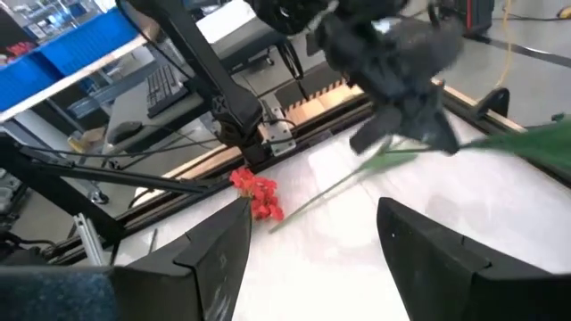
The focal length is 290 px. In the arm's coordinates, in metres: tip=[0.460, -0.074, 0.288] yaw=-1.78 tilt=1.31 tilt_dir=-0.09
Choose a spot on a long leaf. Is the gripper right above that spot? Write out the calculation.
Long leaf: pixel (381, 161)
Spot straight below the gripper: below the picture
Offset right in the picture: about 0.049 m
Offset up in the picture: about 0.316 m
Picture right, in the arm's axes = (cos(yaw), sin(yaw)) = (cos(-1.78), sin(-1.78)) = (-0.208, -0.978)
Picture up, in the arm's axes = (-sin(yaw), cos(yaw)) = (0.978, -0.208)
Move = offset right * picture right + offset up * picture up = 0.049 * (-0.208, -0.978) + 0.316 * (0.978, -0.208) = (0.299, -0.114) m
New position = tip + move = (0.460, -0.074) + (0.299, -0.114) = (0.759, -0.188) m
Length of the move = sqrt(0.299^2 + (-0.114)^2) = 0.320 m
Lined up (within 0.02 m)? 0.320 >= 0.02, so no
